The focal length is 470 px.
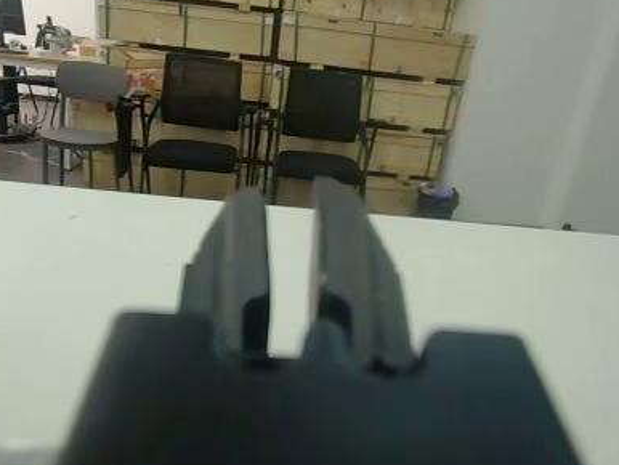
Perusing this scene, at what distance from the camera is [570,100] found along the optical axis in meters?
2.515

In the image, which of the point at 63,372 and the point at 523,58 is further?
the point at 523,58

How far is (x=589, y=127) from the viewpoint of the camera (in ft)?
8.127

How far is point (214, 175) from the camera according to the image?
241.1 cm

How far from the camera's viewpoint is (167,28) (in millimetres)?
2690

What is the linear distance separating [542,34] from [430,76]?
587mm

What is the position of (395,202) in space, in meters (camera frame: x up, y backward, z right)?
(0.180, -2.900, 0.519)

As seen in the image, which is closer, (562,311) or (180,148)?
(562,311)

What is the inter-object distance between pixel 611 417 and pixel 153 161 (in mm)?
2121

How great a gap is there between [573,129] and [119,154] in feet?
7.521

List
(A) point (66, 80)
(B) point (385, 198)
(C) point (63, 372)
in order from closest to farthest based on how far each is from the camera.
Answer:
(C) point (63, 372)
(A) point (66, 80)
(B) point (385, 198)

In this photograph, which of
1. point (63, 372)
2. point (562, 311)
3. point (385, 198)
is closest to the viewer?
point (63, 372)

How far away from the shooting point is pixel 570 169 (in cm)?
255.7

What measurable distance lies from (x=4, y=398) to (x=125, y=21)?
287.8 cm

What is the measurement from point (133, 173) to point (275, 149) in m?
0.740

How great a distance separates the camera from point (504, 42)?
2.627 meters

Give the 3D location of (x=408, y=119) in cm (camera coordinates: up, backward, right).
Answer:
(65.9, -278.6, 57.2)

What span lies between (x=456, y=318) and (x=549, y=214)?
8.359 ft

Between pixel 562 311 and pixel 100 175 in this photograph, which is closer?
pixel 562 311

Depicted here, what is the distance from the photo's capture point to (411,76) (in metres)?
2.773

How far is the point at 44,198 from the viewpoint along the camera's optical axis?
22.64 inches

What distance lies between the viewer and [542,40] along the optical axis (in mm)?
2533

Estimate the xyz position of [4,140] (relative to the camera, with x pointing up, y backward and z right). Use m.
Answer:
(0.630, -3.136, -2.083)
